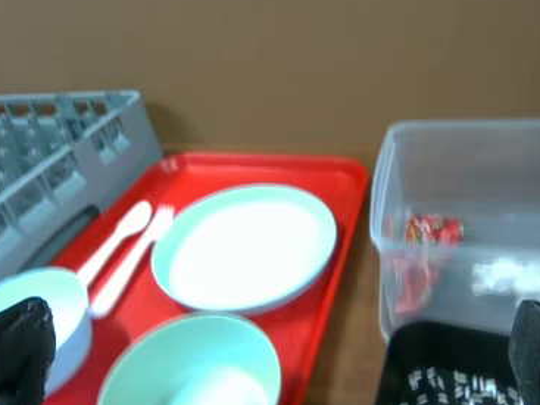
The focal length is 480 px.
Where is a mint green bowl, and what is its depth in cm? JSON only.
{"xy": [200, 368], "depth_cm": 36.4}
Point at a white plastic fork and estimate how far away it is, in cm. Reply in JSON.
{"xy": [102, 305], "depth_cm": 44.3}
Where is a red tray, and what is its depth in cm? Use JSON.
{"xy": [190, 175], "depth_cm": 63.9}
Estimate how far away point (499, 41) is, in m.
0.537
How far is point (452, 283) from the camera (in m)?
0.321
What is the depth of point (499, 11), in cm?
52.2
